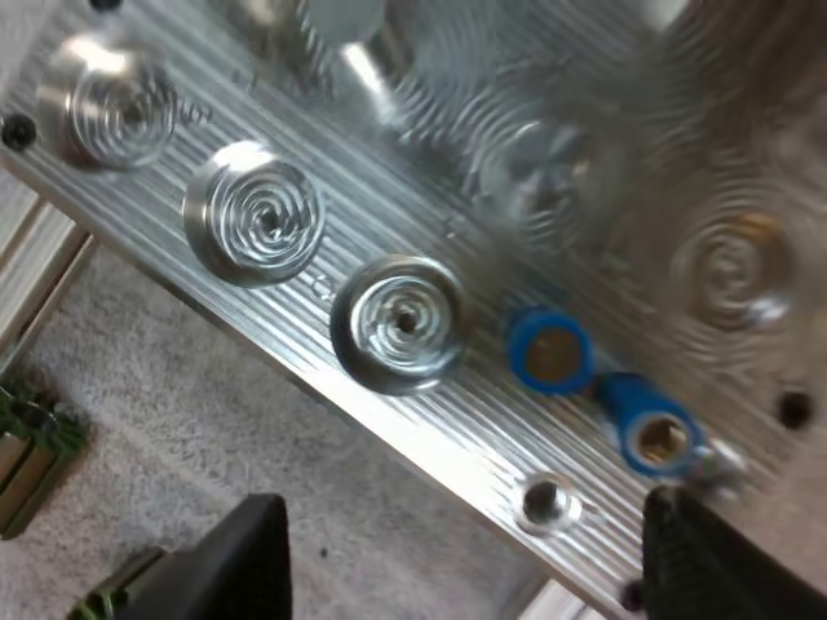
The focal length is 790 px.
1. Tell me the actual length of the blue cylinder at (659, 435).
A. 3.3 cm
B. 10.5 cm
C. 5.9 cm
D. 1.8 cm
A
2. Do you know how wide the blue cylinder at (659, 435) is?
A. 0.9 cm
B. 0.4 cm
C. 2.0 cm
C
